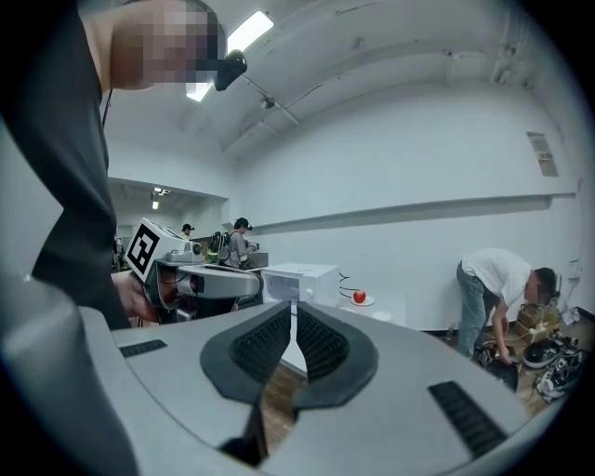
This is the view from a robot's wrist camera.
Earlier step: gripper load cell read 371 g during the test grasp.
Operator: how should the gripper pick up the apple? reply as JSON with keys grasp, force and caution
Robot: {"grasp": "close the jaws around the sides at its widest part", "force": "gentle", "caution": "avoid bruising it or letting it roll away"}
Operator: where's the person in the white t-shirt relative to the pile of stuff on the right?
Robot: They're bending over next to the pile, reaching down into it.
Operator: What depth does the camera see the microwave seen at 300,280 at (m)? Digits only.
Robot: 0.70
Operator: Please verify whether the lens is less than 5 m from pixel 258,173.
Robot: Yes.
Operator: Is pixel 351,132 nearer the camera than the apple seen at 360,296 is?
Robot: No.
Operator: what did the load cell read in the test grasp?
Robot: It read 371 g.
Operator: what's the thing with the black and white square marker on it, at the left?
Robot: another hand-held gripper
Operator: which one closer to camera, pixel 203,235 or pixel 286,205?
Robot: pixel 286,205
